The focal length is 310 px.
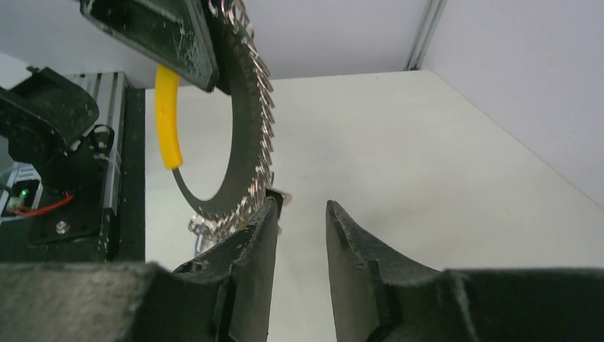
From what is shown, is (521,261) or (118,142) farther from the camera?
(118,142)

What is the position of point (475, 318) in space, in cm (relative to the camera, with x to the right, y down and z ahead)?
(1.7, 1.5, 3.1)

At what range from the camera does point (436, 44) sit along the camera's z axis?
760mm

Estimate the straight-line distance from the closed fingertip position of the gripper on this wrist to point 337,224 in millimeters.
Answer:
42

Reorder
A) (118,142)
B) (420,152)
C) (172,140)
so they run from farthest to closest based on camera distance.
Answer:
(420,152) > (118,142) > (172,140)

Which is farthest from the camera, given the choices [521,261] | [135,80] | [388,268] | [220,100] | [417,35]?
[417,35]

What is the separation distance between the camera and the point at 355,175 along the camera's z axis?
500mm

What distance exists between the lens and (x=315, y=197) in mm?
457

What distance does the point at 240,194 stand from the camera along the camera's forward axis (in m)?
0.176

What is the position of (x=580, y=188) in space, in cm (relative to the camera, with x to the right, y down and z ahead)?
(47.0, 2.9, 51.7)

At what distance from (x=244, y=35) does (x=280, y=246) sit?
0.925 feet

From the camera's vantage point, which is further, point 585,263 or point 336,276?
point 585,263

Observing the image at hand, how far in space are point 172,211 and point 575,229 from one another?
1.945 ft

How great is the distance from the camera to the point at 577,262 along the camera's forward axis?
41.9cm

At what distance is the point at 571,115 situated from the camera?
20.20 inches

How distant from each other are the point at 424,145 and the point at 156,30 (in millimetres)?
516

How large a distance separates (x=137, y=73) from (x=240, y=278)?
0.708m

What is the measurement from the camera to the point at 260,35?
67.2 cm

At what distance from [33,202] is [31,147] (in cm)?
10.2

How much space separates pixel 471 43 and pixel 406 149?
321 millimetres

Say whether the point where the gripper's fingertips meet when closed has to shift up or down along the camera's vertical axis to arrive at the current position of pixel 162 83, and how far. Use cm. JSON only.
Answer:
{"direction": "up", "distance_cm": 7.0}

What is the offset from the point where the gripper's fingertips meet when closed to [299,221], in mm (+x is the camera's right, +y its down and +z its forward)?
(-5, 52, 272)

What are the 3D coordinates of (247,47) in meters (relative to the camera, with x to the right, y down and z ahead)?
(-0.031, -0.068, 0.167)

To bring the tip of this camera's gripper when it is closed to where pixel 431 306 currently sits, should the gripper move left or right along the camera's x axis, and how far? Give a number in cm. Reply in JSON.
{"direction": "right", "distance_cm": 1.7}

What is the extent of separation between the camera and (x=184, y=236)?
1.266 ft

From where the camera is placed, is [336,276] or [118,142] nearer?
[336,276]

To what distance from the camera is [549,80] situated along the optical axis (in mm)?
536
